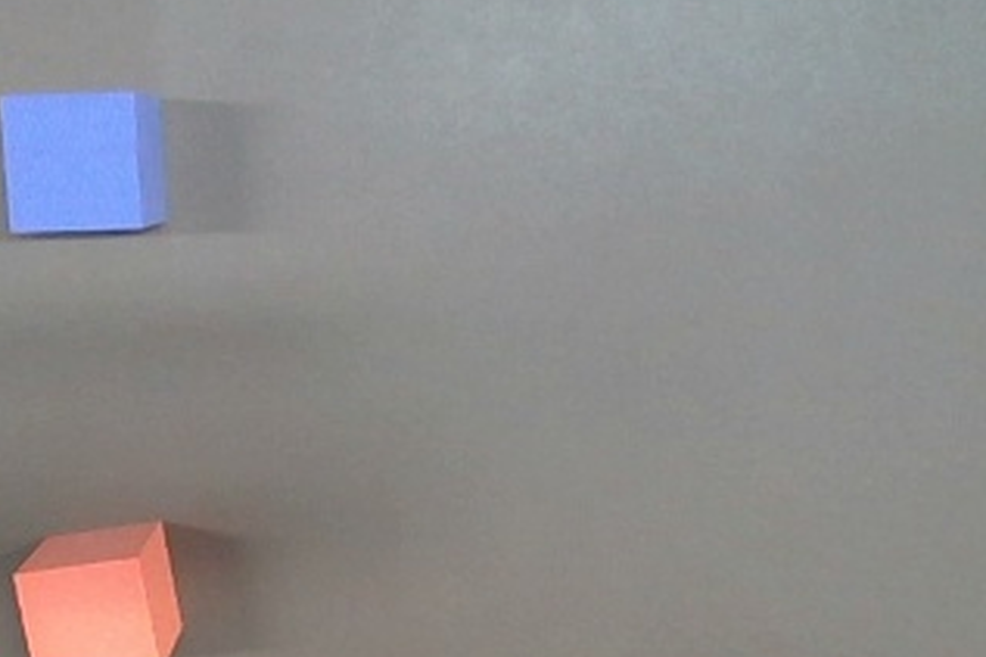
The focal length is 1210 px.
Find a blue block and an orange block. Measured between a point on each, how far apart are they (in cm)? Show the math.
Blue block: at (85, 151), depth ≈ 52.4 cm
Orange block: at (101, 599), depth ≈ 57.2 cm
Gap in the image plane ≈ 20.3 cm
Depth gap = 57.2 - 52.4 = 4.8 cm
Straight-line distance = √(gap in the image plane² + depth gap²) = √(20.3² + 4.8²) = 20.9 cm
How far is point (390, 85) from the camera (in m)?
0.57
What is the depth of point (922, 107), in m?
0.57
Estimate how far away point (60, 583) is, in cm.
57.2
